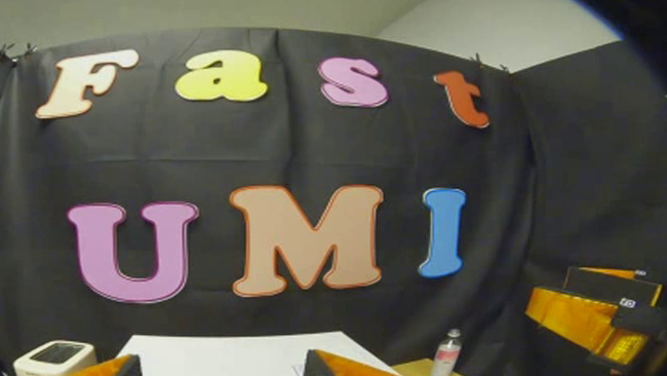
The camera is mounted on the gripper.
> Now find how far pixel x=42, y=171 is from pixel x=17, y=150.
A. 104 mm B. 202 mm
A.
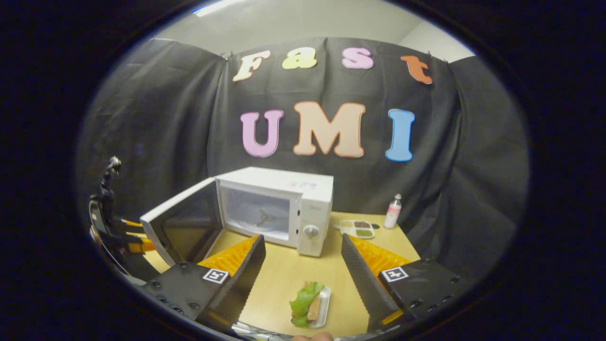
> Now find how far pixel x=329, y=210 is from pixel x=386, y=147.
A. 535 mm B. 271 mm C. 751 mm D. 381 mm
A.
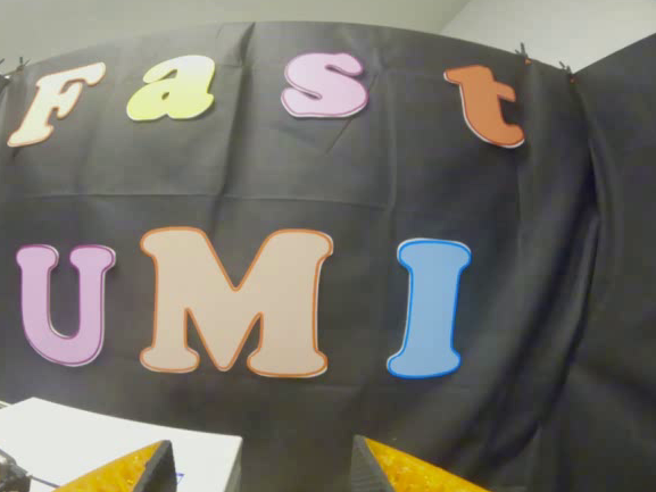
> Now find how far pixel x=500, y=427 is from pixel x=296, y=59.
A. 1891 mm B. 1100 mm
B.
